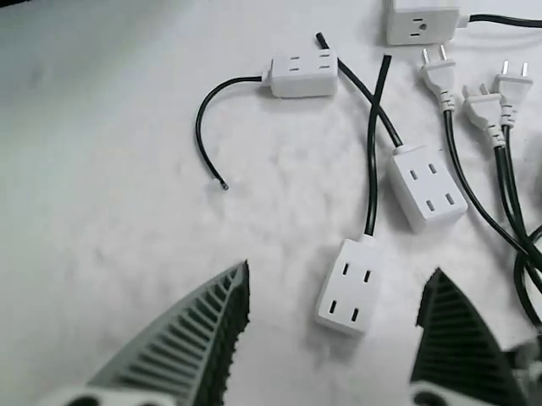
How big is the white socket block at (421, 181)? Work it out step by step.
Real size: about 4.8 cm
Opposite edges: (404, 145), (444, 226)
Size in pixels = sqrt((444 - 404)^2 + (226 - 145)^2) = 90 px
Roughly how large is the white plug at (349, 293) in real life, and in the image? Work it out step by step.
Real size: about 5.2 cm
Opposite edges: (338, 330), (367, 236)
Size in pixels = sqrt((367 - 338)^2 + (330 - 236)^2) = 98 px
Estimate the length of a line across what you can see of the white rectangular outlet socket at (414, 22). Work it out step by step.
Real size: about 4.3 cm
Opposite edges: (388, 22), (457, 22)
Size in pixels = 457 - 388 = 69 px
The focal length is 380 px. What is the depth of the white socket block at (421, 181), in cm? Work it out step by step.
Distance = focal length * real size / size in pixels = 380 * 4.8 / 90 = 20.3 cm
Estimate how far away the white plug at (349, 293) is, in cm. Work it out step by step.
Distance = focal length * real size / size in pixels = 380 * 5.2 / 98 = 20.2 cm
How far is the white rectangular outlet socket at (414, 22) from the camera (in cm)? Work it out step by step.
Distance = focal length * real size / size in pixels = 380 * 4.3 / 69 = 23.7 cm
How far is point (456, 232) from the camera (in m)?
0.211
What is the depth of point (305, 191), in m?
0.226
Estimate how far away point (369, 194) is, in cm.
22.0
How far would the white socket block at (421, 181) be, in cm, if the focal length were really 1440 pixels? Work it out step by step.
Distance = focal length * real size / size in pixels = 1440 * 4.8 / 90 = 76.8 cm
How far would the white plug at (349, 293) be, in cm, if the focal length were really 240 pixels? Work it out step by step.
Distance = focal length * real size / size in pixels = 240 * 5.2 / 98 = 12.7 cm
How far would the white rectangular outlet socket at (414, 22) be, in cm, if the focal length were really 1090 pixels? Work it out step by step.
Distance = focal length * real size / size in pixels = 1090 * 4.3 / 69 = 67.9 cm
